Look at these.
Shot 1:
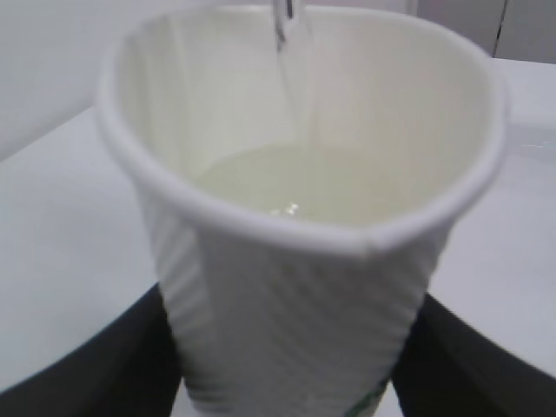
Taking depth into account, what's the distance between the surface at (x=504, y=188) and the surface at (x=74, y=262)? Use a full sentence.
A straight line from the surface at (x=504, y=188) to the surface at (x=74, y=262) would be 338 millimeters long.
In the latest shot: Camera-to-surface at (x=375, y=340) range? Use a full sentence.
The surface at (x=375, y=340) lies at roughly 81 millimeters from the camera.
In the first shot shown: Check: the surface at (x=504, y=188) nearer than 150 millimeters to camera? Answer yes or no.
No.
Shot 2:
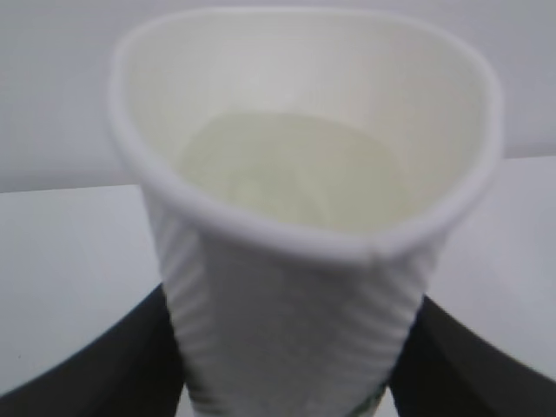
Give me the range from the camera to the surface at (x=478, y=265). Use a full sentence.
From the look of it, the surface at (x=478, y=265) is 258 millimeters from the camera.
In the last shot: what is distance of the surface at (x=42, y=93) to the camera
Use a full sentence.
From where the picture was taken, the surface at (x=42, y=93) is about 293 millimeters away.
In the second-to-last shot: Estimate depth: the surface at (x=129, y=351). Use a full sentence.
Along the camera's viewing axis, the surface at (x=129, y=351) is 81 millimeters out.
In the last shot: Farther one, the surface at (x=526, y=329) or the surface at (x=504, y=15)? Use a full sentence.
When the surface at (x=526, y=329) and the surface at (x=504, y=15) are compared by camera distance, the farther is the surface at (x=504, y=15).
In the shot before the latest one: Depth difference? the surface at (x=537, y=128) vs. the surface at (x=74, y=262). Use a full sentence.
The surface at (x=537, y=128) is farther from the camera than the surface at (x=74, y=262) by 88 millimeters.
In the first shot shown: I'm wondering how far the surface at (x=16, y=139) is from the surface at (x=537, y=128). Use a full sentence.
The surface at (x=537, y=128) and the surface at (x=16, y=139) are 542 millimeters apart.
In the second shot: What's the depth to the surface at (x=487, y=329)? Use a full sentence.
The camera sees the surface at (x=487, y=329) at a depth of 221 millimeters.
